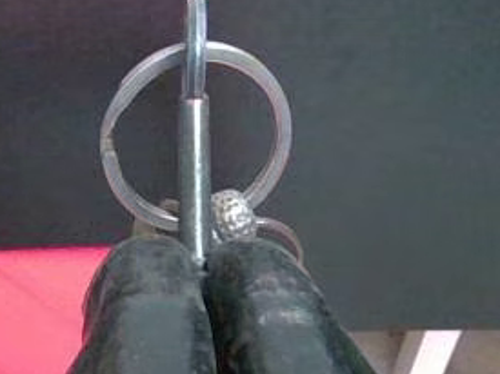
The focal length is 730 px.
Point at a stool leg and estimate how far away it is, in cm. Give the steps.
Location: (428, 349)
Endpoints: (399, 355), (444, 373)
Apparent size = √((444 - 399)² + (373 - 355)²) = 48 px
Physical size ≈ 5.1 cm
Distance from the camera = focal length × physical size / apparent size = 730 × 5.1 / 48 = 77.6 cm
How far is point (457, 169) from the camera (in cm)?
50.8
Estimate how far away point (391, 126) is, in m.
0.483
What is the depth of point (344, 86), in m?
0.462
